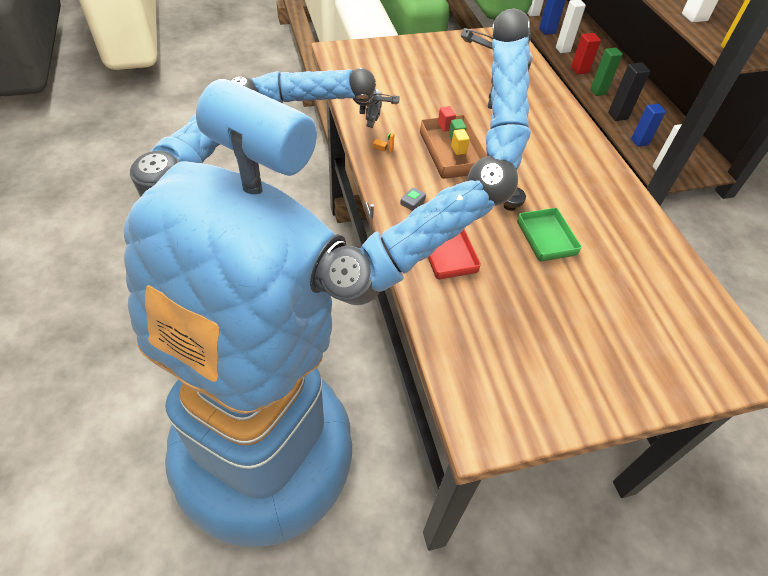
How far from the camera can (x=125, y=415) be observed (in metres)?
1.929

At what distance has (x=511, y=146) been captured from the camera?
1.026 metres

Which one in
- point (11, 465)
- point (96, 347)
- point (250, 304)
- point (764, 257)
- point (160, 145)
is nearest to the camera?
point (250, 304)

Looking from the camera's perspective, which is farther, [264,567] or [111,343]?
[111,343]

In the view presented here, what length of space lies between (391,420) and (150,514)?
32.12 inches

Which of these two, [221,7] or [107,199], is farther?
[221,7]

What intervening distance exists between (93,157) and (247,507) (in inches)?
78.33

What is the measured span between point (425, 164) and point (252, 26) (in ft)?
8.282

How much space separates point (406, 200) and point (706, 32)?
1.689 m

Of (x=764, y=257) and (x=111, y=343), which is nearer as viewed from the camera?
(x=111, y=343)

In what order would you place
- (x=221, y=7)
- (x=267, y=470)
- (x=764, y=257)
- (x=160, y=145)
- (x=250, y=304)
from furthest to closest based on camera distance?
(x=221, y=7) > (x=764, y=257) > (x=267, y=470) > (x=160, y=145) > (x=250, y=304)

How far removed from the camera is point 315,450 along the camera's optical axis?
168.1 centimetres

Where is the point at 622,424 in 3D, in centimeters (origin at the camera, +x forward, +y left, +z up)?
(114.7, -48.6, -27.8)

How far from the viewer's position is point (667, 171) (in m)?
2.494

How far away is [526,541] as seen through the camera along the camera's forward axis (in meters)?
1.740

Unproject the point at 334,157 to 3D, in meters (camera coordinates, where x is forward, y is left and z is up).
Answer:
(2.301, 0.202, 0.534)

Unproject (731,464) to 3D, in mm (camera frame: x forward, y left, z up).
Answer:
(1926, -1190, -604)

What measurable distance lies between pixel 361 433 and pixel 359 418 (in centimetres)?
5.6

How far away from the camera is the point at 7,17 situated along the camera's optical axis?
2491 mm

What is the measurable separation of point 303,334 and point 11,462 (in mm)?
1316

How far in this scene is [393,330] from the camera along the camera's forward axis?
1801 millimetres

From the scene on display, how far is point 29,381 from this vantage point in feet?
6.527

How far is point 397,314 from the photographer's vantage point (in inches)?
88.37
